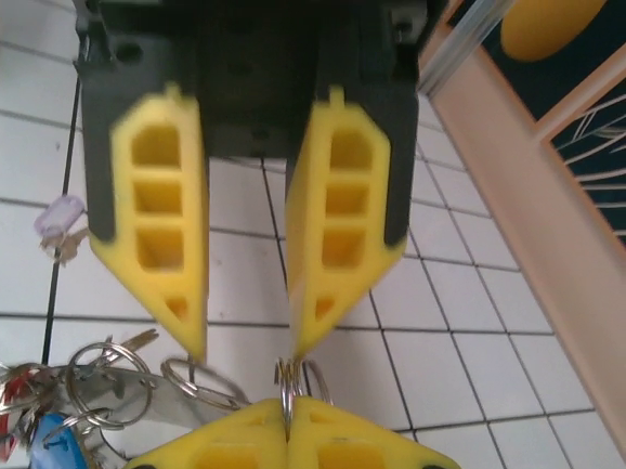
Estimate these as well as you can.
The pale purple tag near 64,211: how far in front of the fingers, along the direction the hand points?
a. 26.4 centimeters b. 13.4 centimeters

a

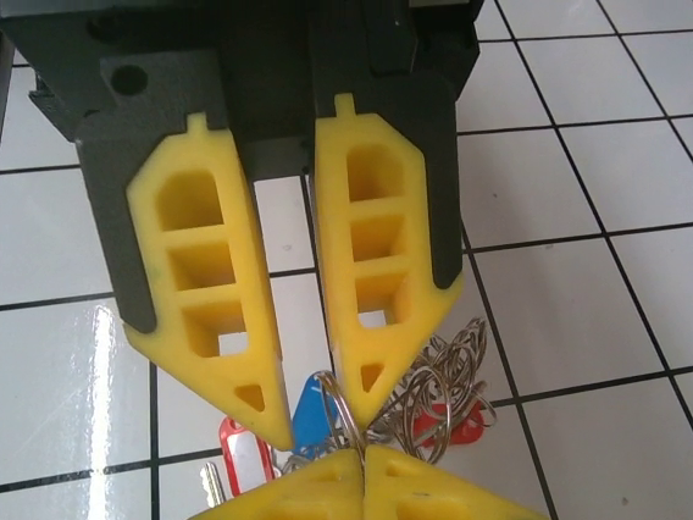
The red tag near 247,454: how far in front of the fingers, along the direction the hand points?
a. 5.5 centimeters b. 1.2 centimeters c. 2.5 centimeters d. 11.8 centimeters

d

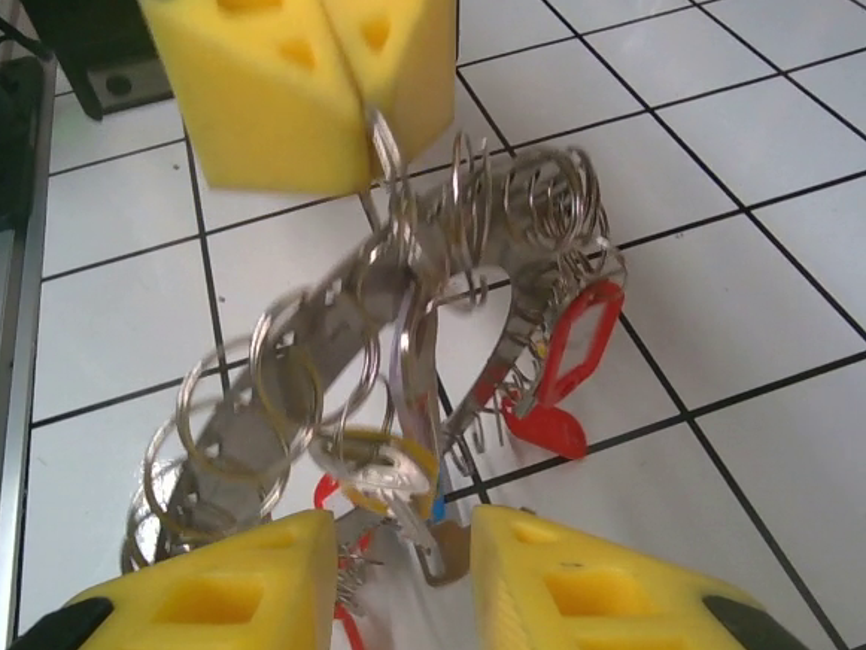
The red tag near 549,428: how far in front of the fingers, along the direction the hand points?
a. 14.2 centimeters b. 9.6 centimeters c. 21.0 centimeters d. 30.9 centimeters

a

